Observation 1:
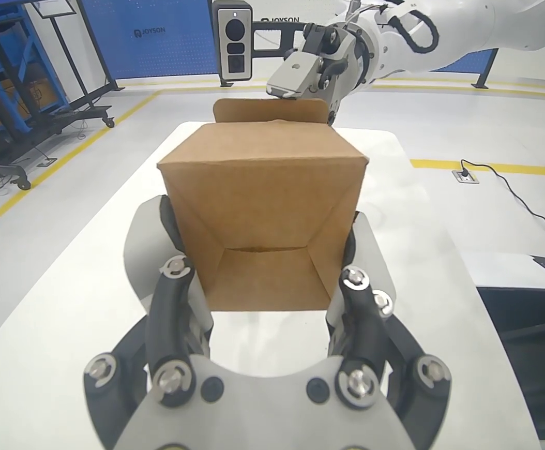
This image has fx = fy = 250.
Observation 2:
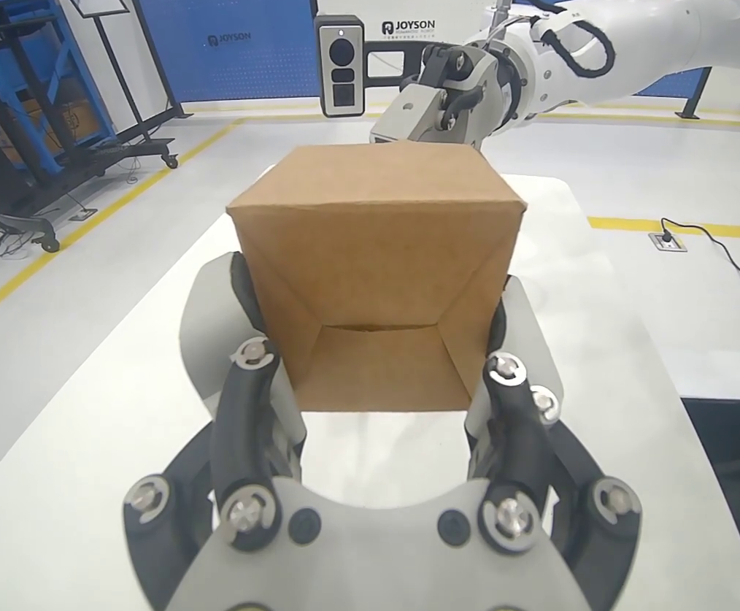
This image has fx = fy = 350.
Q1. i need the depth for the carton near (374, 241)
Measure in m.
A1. 0.1 m

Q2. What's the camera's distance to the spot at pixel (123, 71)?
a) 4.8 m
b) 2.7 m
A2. b)

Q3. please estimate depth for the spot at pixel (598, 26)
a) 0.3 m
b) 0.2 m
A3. b)

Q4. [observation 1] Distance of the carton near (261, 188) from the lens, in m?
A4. 0.1 m

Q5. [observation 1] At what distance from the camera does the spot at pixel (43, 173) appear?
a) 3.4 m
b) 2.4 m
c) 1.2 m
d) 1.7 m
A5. d)

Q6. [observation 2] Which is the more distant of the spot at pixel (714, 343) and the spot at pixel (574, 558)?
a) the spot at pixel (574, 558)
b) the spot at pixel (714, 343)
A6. b)

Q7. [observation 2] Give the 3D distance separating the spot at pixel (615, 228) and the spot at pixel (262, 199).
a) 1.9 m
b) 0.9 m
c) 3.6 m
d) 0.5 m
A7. a)

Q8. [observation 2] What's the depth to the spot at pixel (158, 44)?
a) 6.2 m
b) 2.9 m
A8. b)

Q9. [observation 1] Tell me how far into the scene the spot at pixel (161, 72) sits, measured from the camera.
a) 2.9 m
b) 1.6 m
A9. a)

